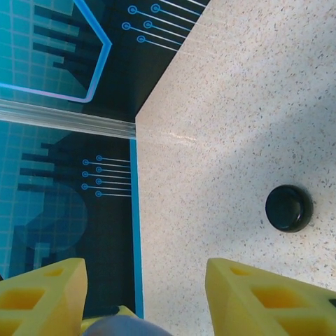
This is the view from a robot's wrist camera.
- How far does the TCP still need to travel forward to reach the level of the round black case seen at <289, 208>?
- 159 mm
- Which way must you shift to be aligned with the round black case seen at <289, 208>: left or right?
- Right
